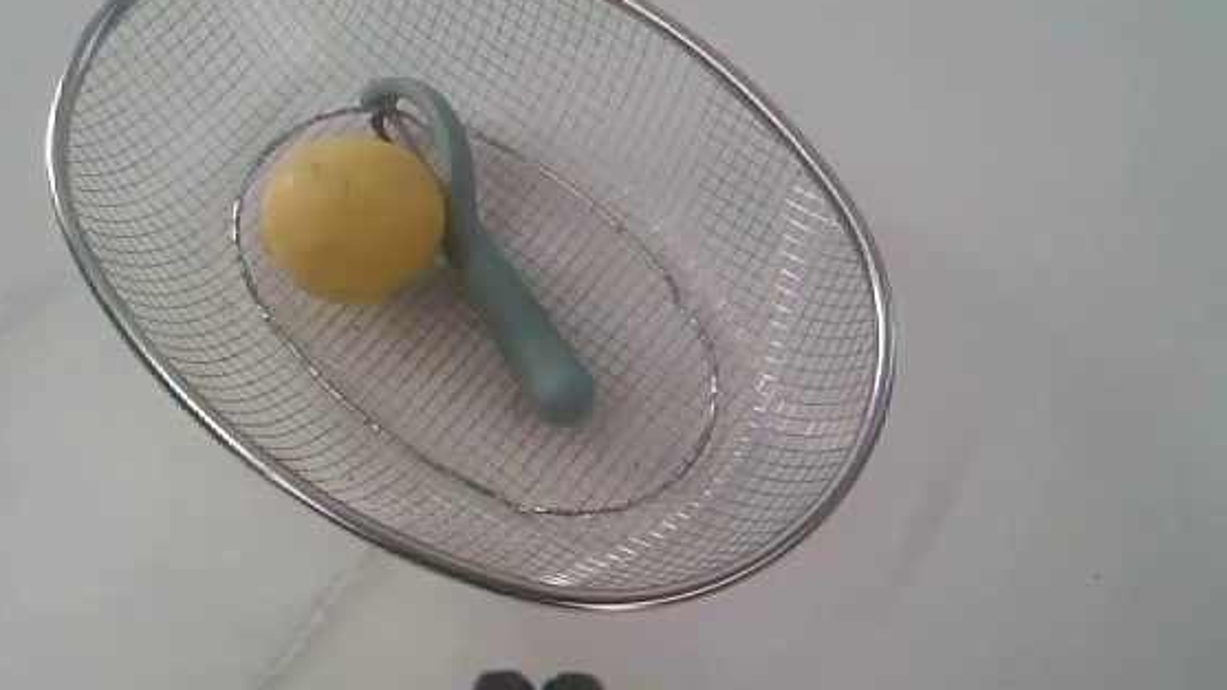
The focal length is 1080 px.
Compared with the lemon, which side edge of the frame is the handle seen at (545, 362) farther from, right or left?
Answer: left
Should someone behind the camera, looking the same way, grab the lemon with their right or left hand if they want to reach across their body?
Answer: right
